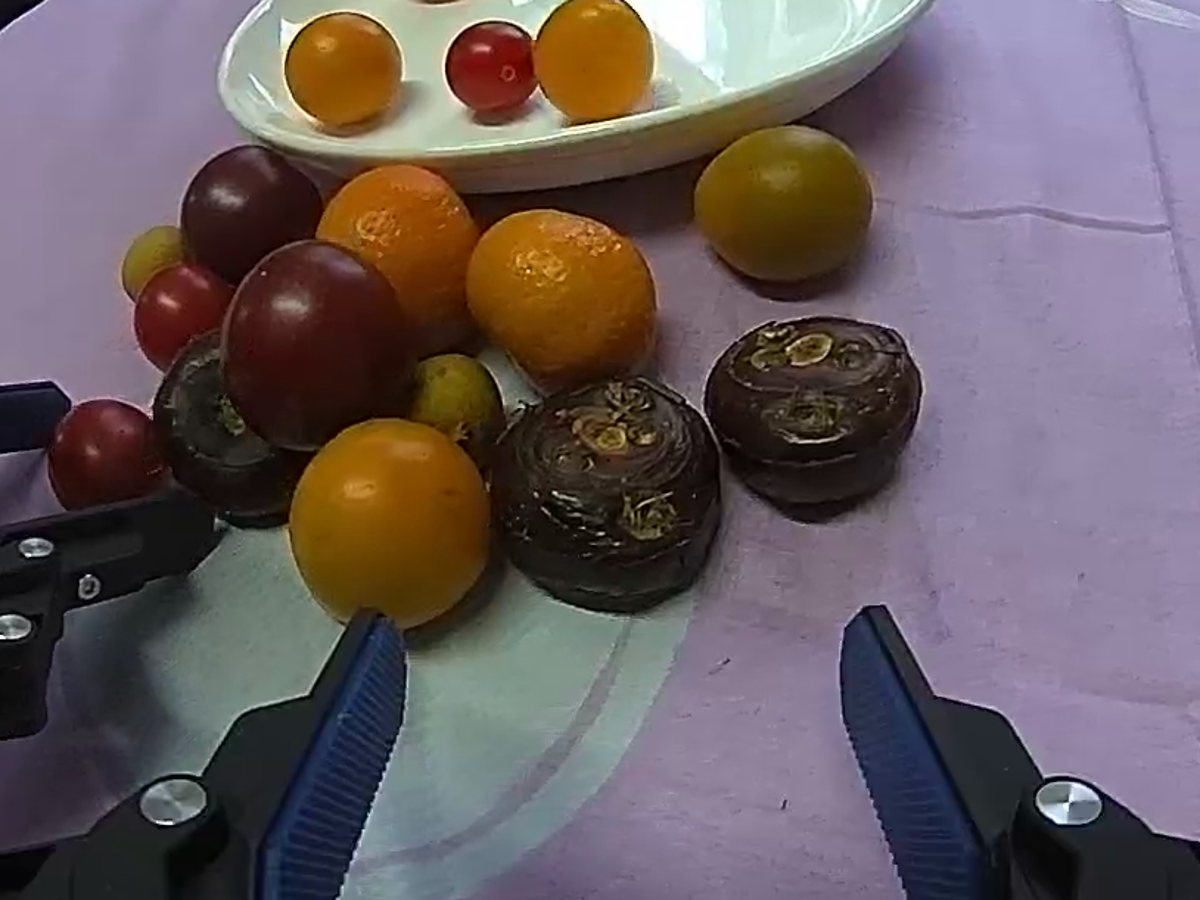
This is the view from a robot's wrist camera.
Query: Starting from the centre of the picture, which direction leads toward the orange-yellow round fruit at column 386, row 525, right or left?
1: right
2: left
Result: 2: left
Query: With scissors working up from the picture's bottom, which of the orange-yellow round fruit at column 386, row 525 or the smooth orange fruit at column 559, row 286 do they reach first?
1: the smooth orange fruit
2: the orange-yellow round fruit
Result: 2: the orange-yellow round fruit
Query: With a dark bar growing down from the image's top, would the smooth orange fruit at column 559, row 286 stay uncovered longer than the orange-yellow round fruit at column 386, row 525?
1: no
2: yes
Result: 1: no
